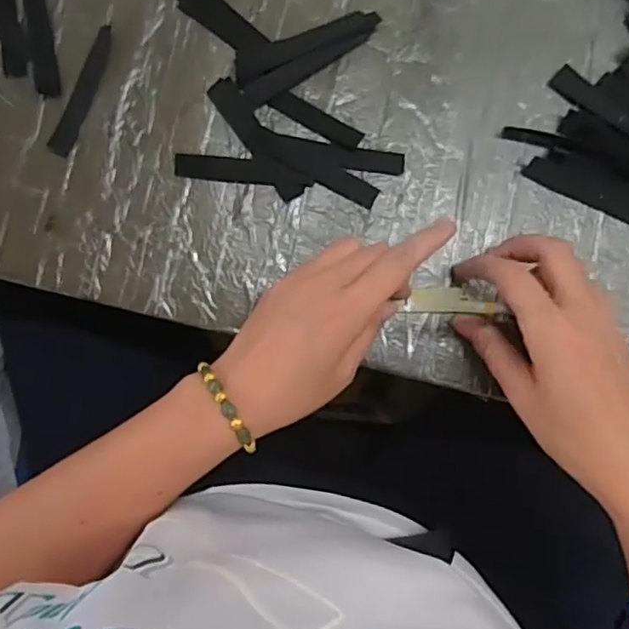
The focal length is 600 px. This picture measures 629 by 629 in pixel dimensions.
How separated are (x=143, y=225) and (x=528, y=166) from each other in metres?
0.251

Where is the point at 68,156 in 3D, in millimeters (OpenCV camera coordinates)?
(-167, -107, 379)

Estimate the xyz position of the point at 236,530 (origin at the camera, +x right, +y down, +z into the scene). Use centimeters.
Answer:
(-4.1, 10.9, 30.8)

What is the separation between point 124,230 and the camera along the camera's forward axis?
379 millimetres

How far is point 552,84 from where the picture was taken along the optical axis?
1.315ft

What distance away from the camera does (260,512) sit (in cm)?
35.3

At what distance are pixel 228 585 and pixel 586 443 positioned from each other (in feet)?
0.643

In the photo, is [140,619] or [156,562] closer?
[140,619]

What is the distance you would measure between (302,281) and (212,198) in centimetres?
9.5

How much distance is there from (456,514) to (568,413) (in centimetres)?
15.1

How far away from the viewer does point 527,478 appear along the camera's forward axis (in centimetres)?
45.6

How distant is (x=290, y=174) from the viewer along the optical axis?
15.32 inches

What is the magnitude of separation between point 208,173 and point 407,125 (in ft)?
0.440

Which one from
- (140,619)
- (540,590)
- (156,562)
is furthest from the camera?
(540,590)

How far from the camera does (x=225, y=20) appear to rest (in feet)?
1.269

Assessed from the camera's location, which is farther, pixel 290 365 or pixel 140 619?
pixel 290 365

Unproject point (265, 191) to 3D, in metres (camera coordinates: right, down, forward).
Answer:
(-0.034, -0.081, 0.387)

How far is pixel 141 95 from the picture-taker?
0.384m

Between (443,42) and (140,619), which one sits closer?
(140,619)

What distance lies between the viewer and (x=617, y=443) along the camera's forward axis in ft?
1.056

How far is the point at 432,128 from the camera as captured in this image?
0.397 metres

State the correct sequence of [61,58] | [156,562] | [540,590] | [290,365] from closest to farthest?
[156,562], [290,365], [61,58], [540,590]

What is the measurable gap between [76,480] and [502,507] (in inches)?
11.57
